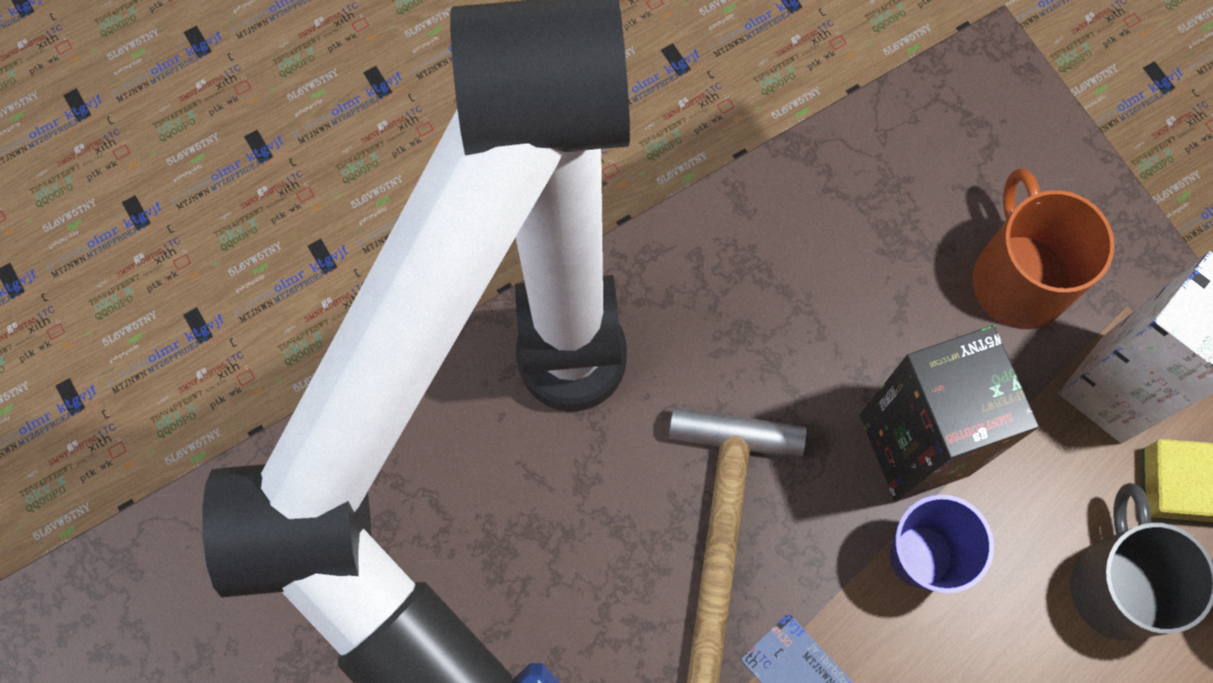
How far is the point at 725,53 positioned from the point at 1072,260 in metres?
0.969

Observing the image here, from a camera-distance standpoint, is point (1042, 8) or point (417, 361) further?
point (1042, 8)

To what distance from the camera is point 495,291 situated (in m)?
1.944

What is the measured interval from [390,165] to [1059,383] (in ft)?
3.688

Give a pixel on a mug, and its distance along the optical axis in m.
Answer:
(1047, 252), 1.188 m

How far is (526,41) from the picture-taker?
605 millimetres

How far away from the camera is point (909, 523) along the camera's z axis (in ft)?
3.602

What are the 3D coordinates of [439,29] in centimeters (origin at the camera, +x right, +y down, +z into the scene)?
(-24.8, -46.5, 205.5)

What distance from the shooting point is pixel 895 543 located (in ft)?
3.450

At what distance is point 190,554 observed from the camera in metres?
1.125

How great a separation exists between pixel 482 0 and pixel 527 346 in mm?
1162

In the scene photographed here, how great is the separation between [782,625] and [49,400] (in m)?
1.219

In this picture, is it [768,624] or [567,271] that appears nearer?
[567,271]

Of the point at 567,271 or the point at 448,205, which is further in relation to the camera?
the point at 567,271

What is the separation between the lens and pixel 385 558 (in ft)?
2.443

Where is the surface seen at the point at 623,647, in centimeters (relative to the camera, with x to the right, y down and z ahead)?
(1.4, 24.5, 110.4)

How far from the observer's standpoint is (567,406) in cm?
113.6

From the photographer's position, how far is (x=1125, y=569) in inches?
43.90
